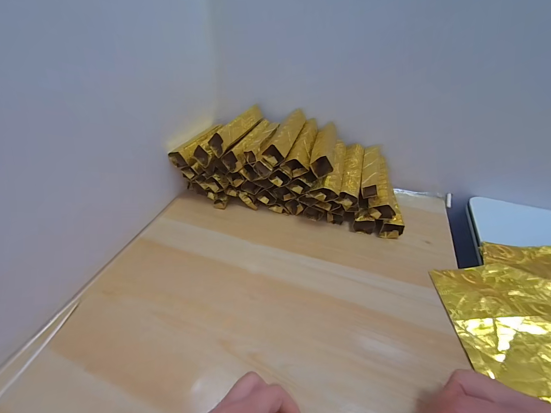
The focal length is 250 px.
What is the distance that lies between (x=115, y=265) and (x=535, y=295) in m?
0.52

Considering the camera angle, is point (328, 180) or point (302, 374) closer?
point (302, 374)

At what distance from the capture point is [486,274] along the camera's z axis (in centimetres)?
31.4

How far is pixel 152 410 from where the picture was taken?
0.23 m

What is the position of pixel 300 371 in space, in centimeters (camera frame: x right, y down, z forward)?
(2.5, 16.3, 24.8)

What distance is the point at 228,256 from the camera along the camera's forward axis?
0.36 m

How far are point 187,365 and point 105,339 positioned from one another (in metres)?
0.10

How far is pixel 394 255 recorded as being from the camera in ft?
1.20

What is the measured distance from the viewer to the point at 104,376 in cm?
25.0

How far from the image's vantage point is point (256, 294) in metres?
0.31

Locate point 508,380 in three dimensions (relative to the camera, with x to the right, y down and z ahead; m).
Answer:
(0.218, 0.163, 0.236)

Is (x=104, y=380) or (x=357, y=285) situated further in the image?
(x=357, y=285)

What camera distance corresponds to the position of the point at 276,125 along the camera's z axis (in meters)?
0.44

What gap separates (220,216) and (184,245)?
8.0 cm

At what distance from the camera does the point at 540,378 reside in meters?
0.23

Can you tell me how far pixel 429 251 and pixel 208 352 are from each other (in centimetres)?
32.0

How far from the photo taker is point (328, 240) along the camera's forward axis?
38.3cm

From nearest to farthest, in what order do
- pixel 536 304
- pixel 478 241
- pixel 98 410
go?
1. pixel 98 410
2. pixel 536 304
3. pixel 478 241

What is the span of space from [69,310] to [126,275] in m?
0.07

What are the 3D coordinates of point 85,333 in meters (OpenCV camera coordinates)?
(-0.214, 0.143, 0.284)

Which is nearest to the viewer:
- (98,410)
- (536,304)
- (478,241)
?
(98,410)

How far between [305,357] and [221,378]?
0.282ft

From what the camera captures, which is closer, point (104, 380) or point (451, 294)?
point (104, 380)
